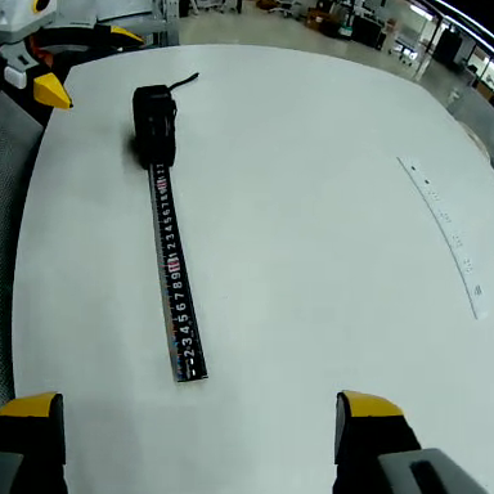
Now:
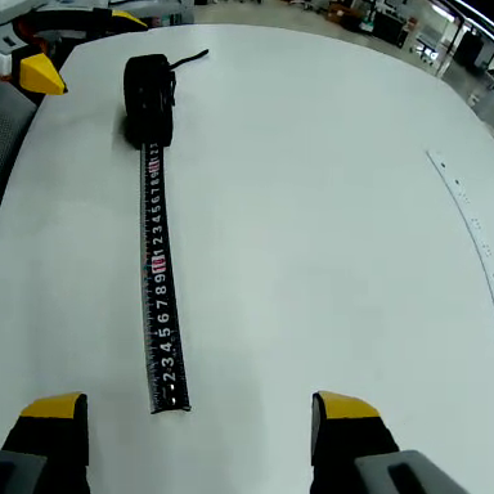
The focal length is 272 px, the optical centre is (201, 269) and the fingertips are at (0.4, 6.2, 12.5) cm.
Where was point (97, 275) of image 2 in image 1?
[120, 277]
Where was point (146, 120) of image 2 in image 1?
[153, 143]
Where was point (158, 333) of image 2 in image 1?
[179, 321]
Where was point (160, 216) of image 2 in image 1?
[171, 226]
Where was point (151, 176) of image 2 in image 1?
[160, 193]
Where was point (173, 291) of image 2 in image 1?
[188, 287]
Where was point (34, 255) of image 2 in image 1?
[58, 263]
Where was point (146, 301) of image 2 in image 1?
[165, 295]
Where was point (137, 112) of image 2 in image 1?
[146, 138]
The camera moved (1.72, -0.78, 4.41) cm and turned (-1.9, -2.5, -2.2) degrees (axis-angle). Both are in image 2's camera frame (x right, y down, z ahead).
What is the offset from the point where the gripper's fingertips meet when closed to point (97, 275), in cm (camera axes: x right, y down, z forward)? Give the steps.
Match in image 1: (120, 277)
Lens distortion: too large to triangulate
Depth by eye ≈ 20.4 cm
Right of the camera ≈ -8.3 cm
Down from the camera ≈ 0.5 cm
From the fingertips = (right, down, depth) − fingertips = (-8.3, 0.5, 20.4) − (0.4, 6.2, 12.5) = (-8.7, -5.7, 7.9) cm
If I closed now, would that point be between the fingertips? no
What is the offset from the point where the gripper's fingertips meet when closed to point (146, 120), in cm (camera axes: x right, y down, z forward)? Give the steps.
Match in image 1: (153, 143)
Lens distortion: too large to triangulate
Depth by eye ≈ 22.6 cm
Right of the camera ≈ -5.3 cm
Down from the camera ≈ -14.1 cm
From the fingertips = (right, down, depth) − fingertips = (-5.3, -14.1, 22.6) − (0.4, 6.2, 12.5) = (-5.7, -20.3, 10.1) cm
If I closed now, would that point be between the fingertips? no
